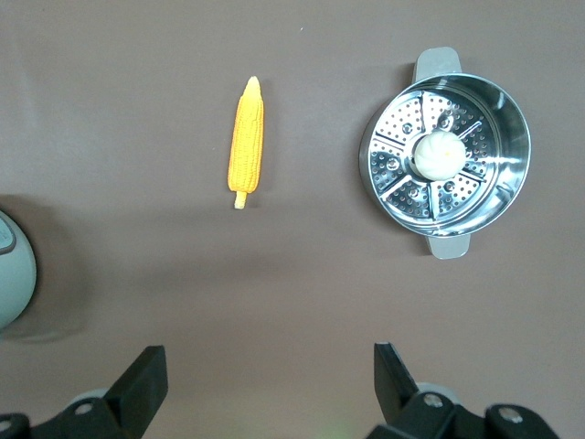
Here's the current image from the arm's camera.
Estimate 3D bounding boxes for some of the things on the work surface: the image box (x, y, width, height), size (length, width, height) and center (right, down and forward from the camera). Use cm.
- silver metal pot: [359, 48, 172, 211]; [24.9, 23.7, 7.5]; [23.2, -9.6, 54.9] cm

